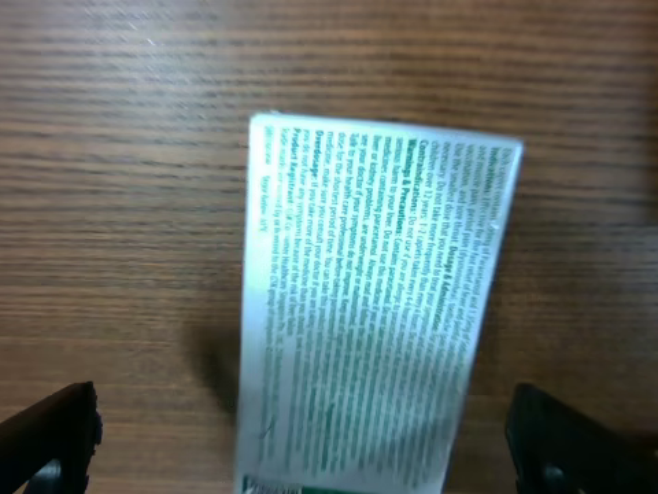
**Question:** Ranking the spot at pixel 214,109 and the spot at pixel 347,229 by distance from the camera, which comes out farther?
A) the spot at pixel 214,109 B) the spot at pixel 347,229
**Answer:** A)

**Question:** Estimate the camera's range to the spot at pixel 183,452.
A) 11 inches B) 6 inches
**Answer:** B)

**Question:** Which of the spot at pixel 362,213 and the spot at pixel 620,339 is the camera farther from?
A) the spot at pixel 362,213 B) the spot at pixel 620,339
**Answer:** B)

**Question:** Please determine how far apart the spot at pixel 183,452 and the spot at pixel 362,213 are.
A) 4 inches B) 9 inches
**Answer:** A)

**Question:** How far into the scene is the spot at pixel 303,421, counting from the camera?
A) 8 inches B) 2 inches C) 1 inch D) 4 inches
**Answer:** D)

